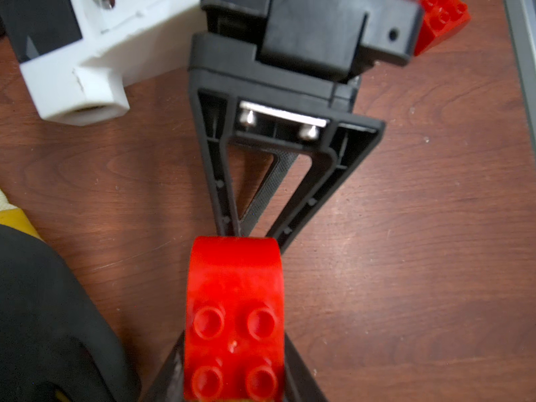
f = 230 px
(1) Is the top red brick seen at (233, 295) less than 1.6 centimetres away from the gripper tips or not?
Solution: No.
